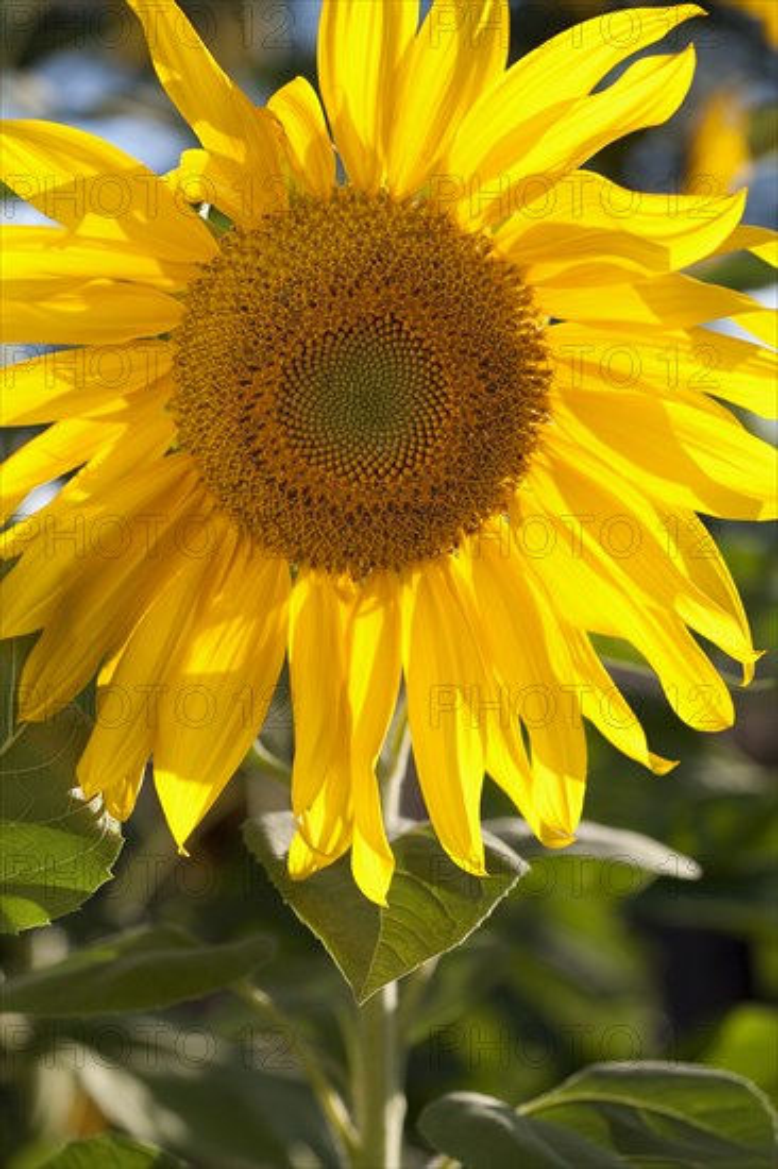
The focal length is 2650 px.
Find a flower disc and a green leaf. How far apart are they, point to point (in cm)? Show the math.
Flower disc: pixel (360, 381), depth: about 76.7 cm
Green leaf: pixel (409, 910), depth: about 71.1 cm
Gap across the image: about 14.7 cm
Depth gap = 76.7 - 71.1 = 5.6 cm
Total distance = sqrt(gap across the image^2 + depth gap^2) = sqrt(14.7^2 + 5.6^2) = 15.7 cm
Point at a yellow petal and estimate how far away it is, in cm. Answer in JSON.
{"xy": [373, 725], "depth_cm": 75.8}
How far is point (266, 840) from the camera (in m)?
0.738
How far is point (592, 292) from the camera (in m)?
0.729
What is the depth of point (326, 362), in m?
0.763
